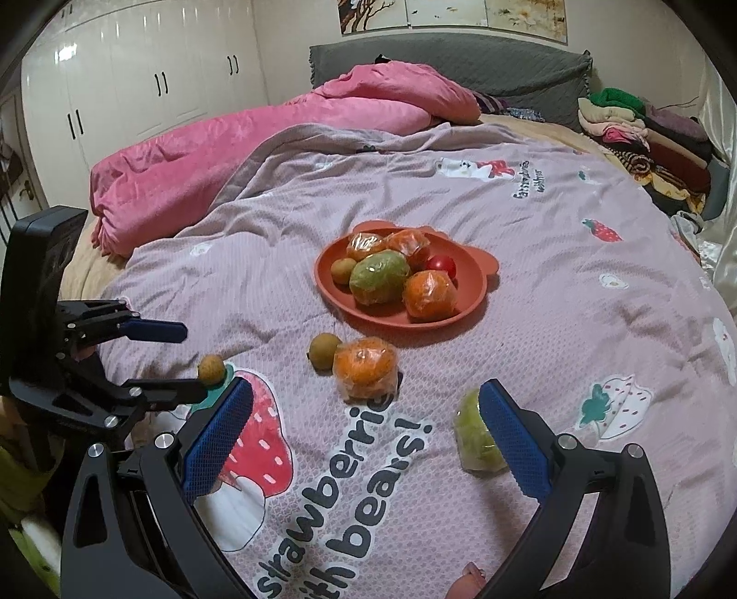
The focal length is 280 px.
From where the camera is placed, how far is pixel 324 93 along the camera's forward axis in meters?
0.847

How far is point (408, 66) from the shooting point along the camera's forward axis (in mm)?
752

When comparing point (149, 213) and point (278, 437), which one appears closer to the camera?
point (278, 437)

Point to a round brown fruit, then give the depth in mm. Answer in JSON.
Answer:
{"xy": [212, 367], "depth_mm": 196}

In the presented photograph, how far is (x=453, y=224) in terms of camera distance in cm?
30.8

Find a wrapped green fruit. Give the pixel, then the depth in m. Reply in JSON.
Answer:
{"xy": [472, 433], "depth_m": 0.134}

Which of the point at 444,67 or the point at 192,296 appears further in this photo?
the point at 444,67

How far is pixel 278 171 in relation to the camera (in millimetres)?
446

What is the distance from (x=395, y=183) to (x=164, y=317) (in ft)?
1.176

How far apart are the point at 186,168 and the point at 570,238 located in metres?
0.610

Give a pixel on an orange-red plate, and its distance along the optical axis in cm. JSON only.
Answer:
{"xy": [470, 300], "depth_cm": 21.8}

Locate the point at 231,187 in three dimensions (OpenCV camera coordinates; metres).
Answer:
(-0.229, -0.198, 0.417)

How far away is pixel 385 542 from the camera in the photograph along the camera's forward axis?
11.2cm

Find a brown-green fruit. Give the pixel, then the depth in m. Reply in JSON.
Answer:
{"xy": [324, 351], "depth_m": 0.198}

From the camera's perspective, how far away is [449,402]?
0.170 m

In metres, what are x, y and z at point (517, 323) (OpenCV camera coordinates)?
(0.120, 0.015, 0.199)

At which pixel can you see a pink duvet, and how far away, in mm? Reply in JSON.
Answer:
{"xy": [223, 142], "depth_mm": 429}

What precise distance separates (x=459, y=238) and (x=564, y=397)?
0.646ft

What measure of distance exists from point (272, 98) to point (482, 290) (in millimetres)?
3068

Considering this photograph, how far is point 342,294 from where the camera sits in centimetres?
25.4

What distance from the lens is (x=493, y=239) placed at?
0.284 meters

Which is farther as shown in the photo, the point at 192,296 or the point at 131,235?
the point at 131,235
